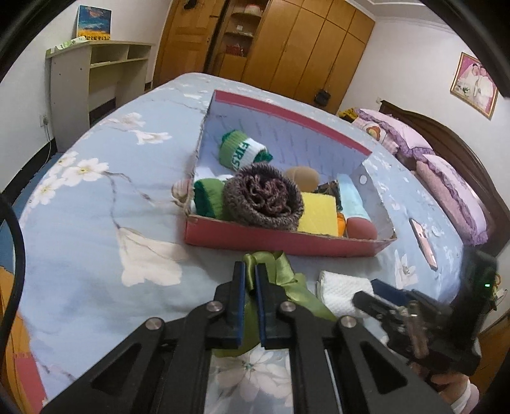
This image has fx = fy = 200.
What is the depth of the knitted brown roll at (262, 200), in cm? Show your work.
Actual span ≈ 4.8 cm
Opposite edges: (259, 226), (268, 164)
Span in the image = √((268 − 259)² + (226 − 164)²) = 63 px
Depth = focal length × actual span / span in the image = 200 × 4.8 / 63 = 15.2 cm
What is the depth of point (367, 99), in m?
1.95
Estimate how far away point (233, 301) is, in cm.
8.1
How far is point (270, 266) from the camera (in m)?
0.13
